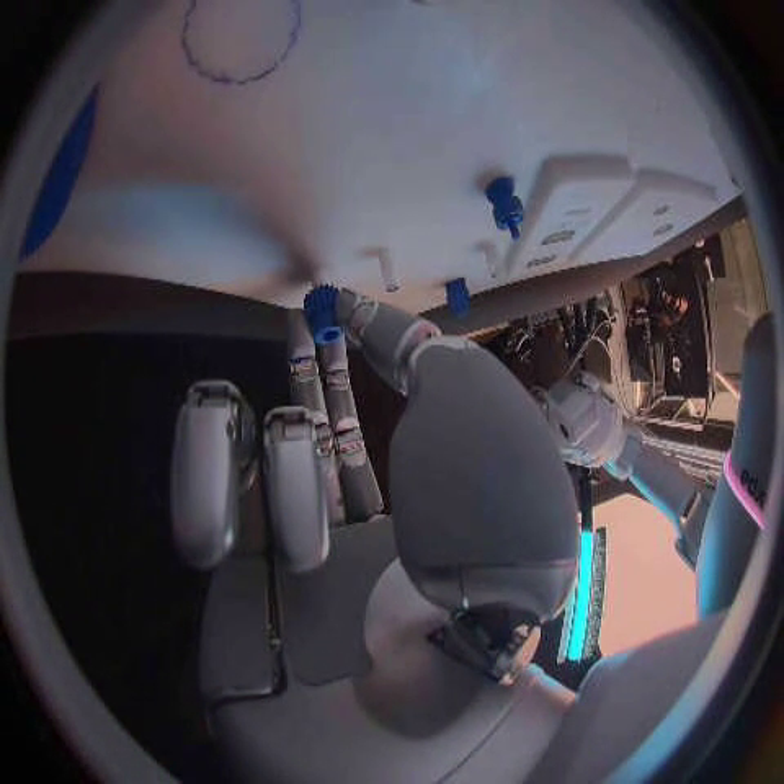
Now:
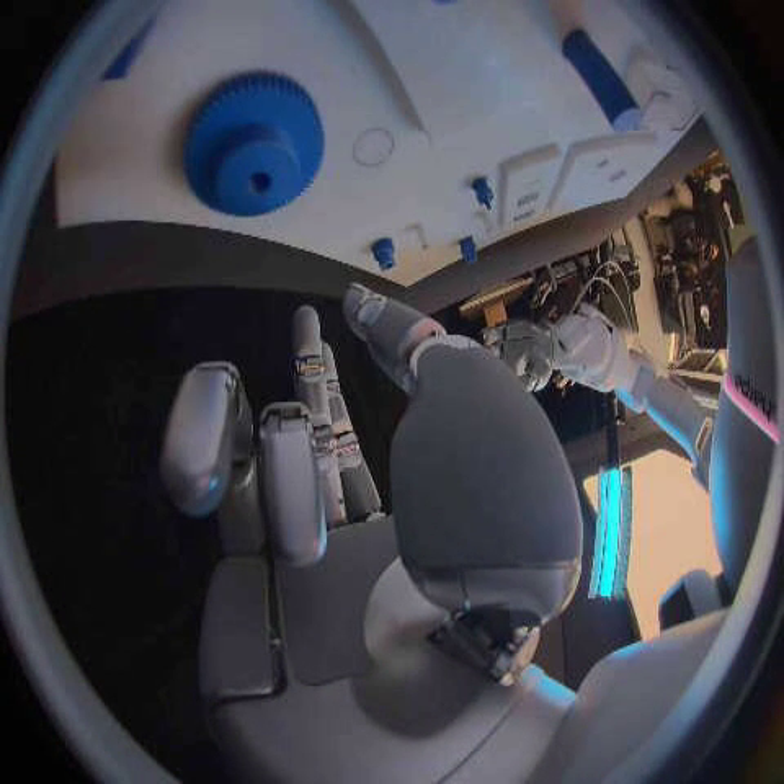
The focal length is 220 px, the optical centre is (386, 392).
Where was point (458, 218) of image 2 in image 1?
[455, 245]
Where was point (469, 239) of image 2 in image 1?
[460, 281]
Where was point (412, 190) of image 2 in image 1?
[372, 170]
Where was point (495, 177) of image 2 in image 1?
[530, 184]
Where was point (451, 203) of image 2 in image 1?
[447, 218]
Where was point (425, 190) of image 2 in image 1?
[401, 176]
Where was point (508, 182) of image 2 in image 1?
[549, 199]
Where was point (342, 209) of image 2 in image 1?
[217, 205]
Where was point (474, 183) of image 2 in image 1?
[493, 186]
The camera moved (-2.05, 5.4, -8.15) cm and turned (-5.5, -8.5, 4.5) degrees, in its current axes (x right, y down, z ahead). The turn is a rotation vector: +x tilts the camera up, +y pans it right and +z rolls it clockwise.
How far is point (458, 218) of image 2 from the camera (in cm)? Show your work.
In image 1: (455, 245)
Lens distortion: too large to triangulate
Depth by eye ≈ 19.1 cm
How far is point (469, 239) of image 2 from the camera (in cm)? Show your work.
In image 1: (460, 281)
Lens distortion: too large to triangulate
Depth by eye ≈ 23.6 cm
